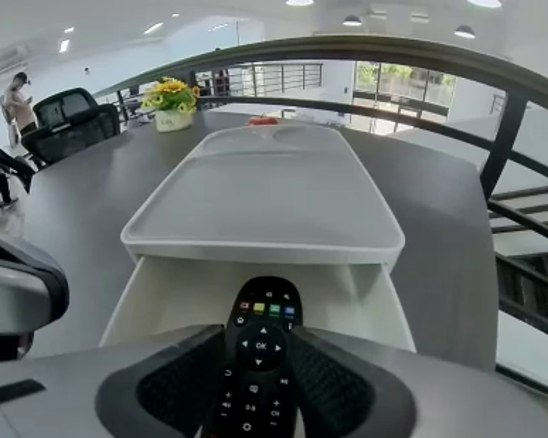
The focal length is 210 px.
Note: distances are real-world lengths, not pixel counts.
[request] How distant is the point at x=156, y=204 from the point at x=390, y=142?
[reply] 57 cm
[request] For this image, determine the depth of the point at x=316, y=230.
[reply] 14 cm
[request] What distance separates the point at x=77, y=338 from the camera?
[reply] 15 cm
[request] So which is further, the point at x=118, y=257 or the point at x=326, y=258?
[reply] the point at x=118, y=257
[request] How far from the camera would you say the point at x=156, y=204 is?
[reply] 17 cm
